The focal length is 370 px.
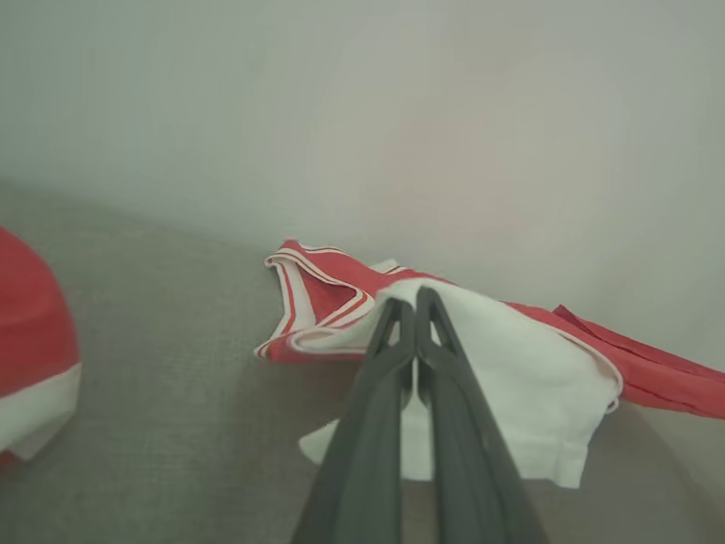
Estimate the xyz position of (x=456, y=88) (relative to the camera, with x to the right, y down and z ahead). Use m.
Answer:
(0.110, -0.217, 0.422)

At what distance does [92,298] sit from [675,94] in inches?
27.28

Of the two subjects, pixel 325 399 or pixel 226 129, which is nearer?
pixel 325 399

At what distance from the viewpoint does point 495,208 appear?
20.38 inches

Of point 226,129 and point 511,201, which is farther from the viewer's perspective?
point 511,201

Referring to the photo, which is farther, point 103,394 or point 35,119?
point 35,119

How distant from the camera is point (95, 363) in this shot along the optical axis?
8.07 inches

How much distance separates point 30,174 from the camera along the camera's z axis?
0.418 m

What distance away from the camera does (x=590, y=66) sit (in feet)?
1.395

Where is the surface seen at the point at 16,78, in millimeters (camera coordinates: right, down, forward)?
(-341, -191, 368)

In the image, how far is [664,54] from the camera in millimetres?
428

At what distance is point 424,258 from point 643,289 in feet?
1.497

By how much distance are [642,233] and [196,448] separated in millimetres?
696

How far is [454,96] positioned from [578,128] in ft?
0.613

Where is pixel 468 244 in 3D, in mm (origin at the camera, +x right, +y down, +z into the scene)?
(159, -41, 546)

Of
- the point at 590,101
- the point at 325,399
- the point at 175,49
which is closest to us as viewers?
the point at 325,399

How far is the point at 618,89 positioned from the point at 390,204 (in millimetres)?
338

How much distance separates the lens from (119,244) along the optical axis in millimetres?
299

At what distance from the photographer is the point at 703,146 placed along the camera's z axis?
505 millimetres

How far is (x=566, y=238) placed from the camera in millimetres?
565

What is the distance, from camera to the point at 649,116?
1.542 ft

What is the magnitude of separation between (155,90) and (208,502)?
392 millimetres

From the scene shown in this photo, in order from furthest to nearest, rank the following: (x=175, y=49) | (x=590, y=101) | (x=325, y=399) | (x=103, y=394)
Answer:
(x=590, y=101) > (x=175, y=49) > (x=325, y=399) > (x=103, y=394)
